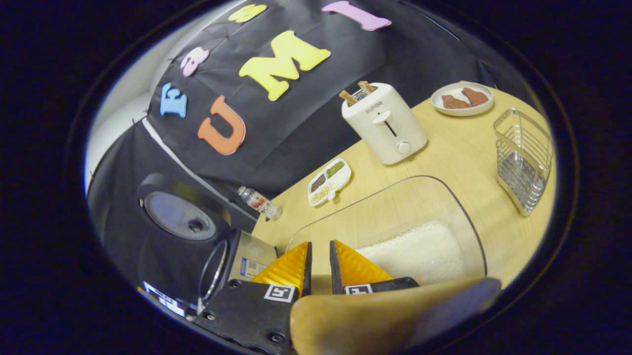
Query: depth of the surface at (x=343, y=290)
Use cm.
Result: 6.3 centimetres.
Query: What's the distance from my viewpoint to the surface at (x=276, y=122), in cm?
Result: 64.5 centimetres.
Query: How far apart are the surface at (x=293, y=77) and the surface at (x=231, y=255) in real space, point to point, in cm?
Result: 70.4 centimetres.
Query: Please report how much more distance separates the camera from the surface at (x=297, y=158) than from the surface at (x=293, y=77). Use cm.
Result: 21.3 centimetres.
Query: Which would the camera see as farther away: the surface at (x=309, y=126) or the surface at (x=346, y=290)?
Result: The surface at (x=309, y=126).
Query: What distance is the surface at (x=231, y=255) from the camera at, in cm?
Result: 21.8 centimetres.
